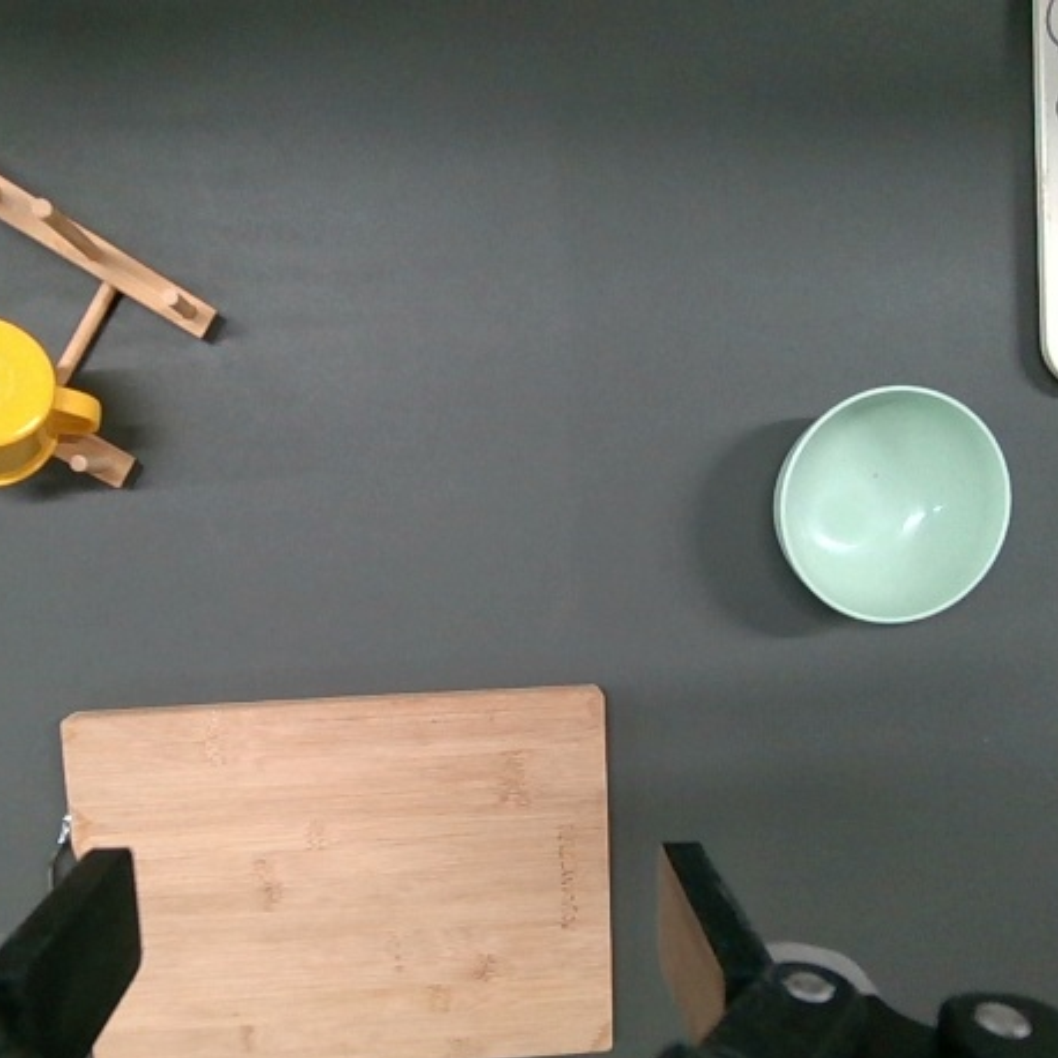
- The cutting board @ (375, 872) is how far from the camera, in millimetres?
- 557 mm.
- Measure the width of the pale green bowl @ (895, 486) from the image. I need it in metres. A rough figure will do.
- 0.13 m.
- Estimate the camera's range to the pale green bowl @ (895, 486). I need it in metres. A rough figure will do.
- 0.55 m.
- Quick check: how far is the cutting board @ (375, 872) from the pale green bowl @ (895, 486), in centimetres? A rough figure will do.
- 40 cm.
